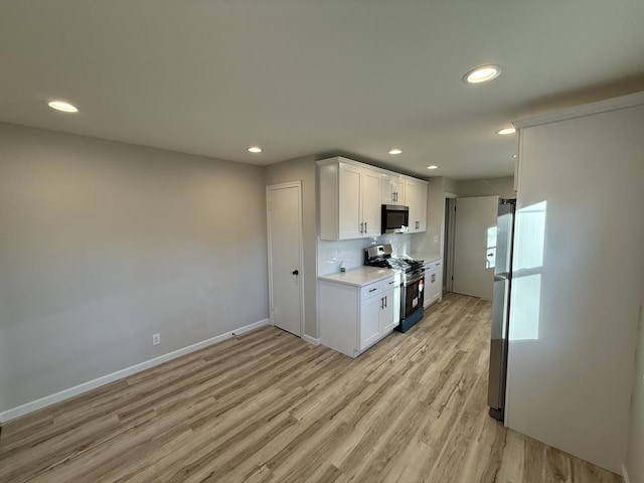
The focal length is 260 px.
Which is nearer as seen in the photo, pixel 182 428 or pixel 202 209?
pixel 182 428

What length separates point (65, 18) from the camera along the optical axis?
3.39ft

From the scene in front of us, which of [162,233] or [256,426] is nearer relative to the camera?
[256,426]

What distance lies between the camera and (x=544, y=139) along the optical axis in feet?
5.96

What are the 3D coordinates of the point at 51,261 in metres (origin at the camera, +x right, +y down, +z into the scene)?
(-2.45, 0.18, 2.35)

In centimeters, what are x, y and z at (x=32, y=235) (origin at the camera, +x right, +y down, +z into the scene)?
(-252, -5, 226)

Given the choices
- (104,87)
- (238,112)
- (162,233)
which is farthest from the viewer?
(162,233)

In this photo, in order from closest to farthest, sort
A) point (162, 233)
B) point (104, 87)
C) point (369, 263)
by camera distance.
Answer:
point (104, 87), point (162, 233), point (369, 263)

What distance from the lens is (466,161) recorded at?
3.69 meters

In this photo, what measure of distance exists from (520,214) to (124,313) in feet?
12.4

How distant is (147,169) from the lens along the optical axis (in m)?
2.85

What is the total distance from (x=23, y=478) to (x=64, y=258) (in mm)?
1629

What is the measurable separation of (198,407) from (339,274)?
2.09 meters

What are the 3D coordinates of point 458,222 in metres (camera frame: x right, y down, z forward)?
(2.91, -0.40, 5.55)

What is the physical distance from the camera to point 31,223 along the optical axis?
2250 millimetres

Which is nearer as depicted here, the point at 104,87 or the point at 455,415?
the point at 104,87

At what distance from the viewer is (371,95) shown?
169 cm

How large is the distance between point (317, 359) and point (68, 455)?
216cm

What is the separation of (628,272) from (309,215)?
9.08 ft

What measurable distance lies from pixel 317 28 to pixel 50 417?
139 inches

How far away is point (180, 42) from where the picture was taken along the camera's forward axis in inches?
46.3

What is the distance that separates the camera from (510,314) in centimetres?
202

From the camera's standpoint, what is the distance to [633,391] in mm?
1620
